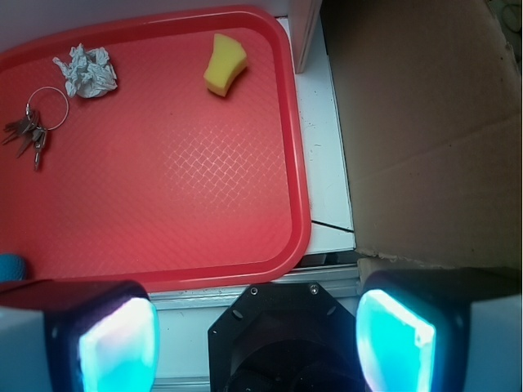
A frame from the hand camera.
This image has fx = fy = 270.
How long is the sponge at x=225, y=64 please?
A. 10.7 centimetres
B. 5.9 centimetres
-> B.
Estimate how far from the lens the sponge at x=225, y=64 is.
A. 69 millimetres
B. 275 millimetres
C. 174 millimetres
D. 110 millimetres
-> B.
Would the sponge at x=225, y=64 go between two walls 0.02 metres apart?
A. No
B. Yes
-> A.
